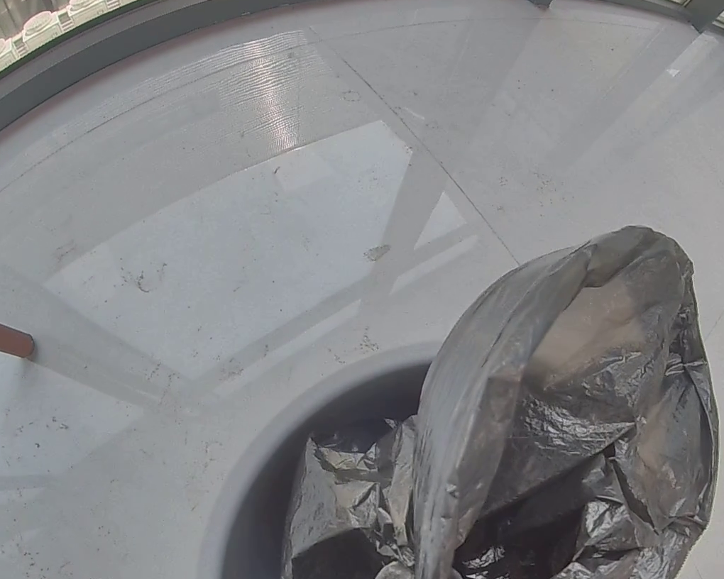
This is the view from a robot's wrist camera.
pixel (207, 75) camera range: 20 inches
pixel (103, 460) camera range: 12 inches
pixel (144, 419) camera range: 13 inches
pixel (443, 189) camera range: 19 inches
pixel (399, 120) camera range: 21 inches
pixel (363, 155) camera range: 19 inches
